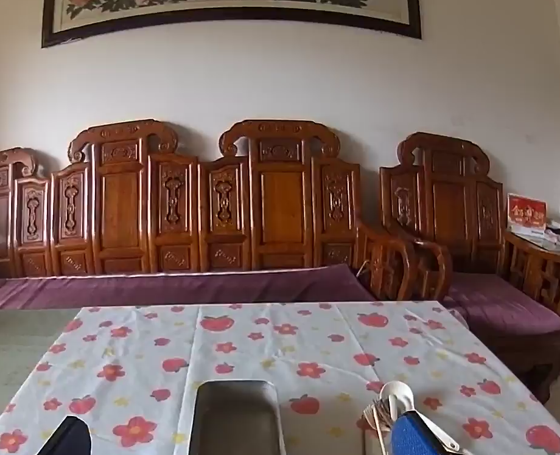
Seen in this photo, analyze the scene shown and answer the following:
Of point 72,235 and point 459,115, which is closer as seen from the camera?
point 72,235

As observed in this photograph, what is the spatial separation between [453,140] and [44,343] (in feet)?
6.074

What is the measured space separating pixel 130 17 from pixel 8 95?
726 mm

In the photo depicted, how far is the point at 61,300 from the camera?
3.958ft

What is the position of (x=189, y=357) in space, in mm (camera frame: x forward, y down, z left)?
(696, 257, 181)

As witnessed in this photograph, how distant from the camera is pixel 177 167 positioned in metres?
1.587

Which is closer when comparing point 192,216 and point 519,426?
point 519,426

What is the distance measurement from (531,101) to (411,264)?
1.523m

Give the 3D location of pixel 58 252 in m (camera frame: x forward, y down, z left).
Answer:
(1.513, 0.074, 1.012)

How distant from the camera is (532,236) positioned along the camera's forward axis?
1.675 metres

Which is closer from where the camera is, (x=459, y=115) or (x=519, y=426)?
(x=519, y=426)

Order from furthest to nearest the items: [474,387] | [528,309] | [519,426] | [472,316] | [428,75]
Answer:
[428,75], [528,309], [472,316], [474,387], [519,426]

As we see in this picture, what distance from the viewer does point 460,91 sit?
1687mm

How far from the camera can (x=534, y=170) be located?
1787 mm

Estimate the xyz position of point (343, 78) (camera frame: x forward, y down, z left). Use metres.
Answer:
(1.639, -0.707, -0.302)

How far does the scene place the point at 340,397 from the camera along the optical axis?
0.589 m

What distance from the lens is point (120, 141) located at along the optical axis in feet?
5.093

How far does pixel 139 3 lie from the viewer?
4.789 ft

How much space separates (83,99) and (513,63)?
7.334 feet

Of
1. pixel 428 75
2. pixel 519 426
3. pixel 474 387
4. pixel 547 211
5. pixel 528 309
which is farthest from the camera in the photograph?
pixel 547 211

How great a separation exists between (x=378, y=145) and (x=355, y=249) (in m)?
0.511

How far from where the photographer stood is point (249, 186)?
1.610 m

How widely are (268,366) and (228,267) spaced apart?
939mm
